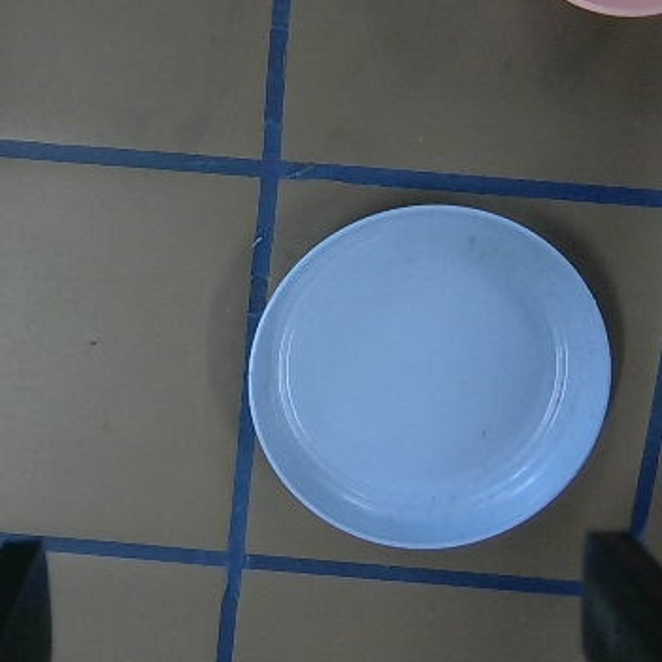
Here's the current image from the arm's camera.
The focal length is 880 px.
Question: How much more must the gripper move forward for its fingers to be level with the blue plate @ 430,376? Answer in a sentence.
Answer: The blue plate @ 430,376 lies ahead of the gripper tips, along the gripper axis, by 34.6 centimetres.

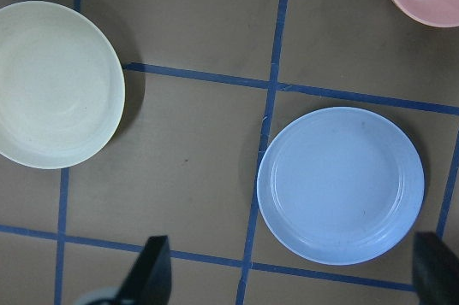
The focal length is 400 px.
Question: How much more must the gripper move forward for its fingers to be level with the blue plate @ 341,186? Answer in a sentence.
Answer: The blue plate @ 341,186 lies ahead of the gripper tips, along the gripper axis, by 33.5 centimetres.

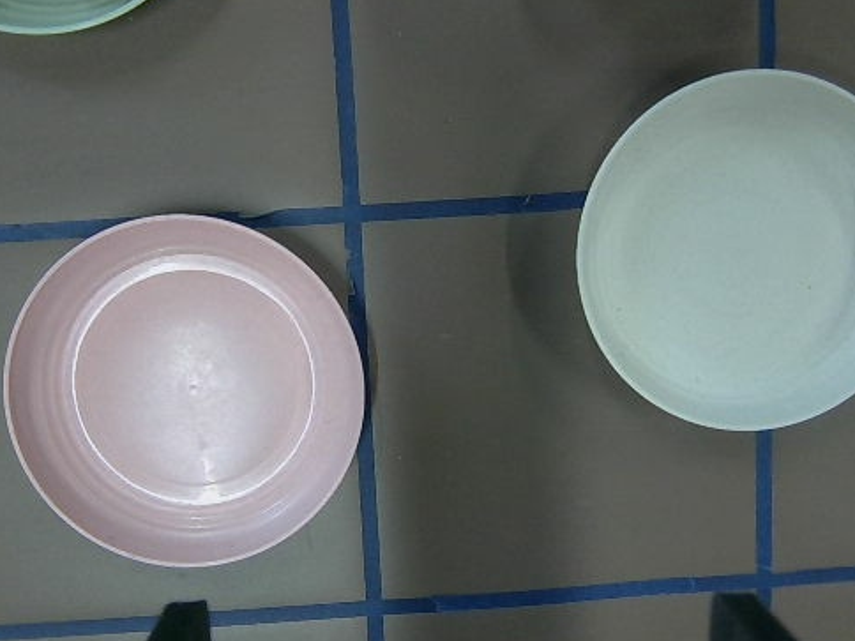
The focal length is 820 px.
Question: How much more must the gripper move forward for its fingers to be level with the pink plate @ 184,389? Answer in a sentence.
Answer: The pink plate @ 184,389 lies ahead of the gripper tips, along the gripper axis, by 32.7 centimetres.

